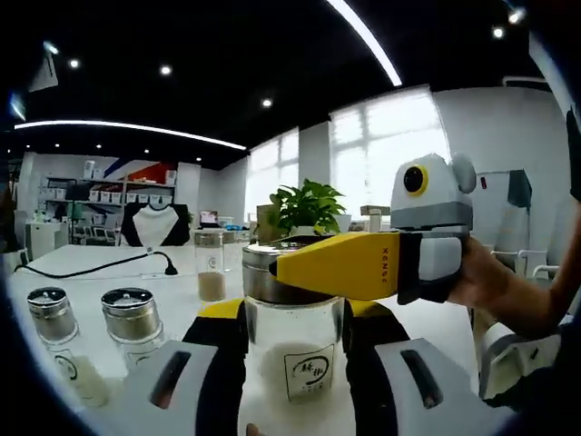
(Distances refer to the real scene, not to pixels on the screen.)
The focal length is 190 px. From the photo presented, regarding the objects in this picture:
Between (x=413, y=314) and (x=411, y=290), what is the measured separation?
0.736 ft

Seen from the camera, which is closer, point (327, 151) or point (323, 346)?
point (323, 346)

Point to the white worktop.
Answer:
(86, 265)

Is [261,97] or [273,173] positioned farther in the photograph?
[273,173]

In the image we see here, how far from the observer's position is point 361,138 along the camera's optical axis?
2.449 meters

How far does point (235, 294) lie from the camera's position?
34.0 centimetres

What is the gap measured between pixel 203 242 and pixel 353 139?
2.713 m

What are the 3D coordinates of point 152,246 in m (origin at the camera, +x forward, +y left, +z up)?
(0.856, 0.828, -0.175)

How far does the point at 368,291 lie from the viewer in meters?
0.060

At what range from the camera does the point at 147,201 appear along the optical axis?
3642mm

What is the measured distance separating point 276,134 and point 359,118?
186.1 cm

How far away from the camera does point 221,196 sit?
5228mm

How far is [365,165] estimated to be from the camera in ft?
7.938

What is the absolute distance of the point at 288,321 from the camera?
0.080 m

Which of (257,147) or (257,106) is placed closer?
(257,106)

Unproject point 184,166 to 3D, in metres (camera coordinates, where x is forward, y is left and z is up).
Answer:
(4.490, 3.078, 1.358)

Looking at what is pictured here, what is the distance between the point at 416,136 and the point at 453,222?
2485mm

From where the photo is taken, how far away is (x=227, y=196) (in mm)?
4974
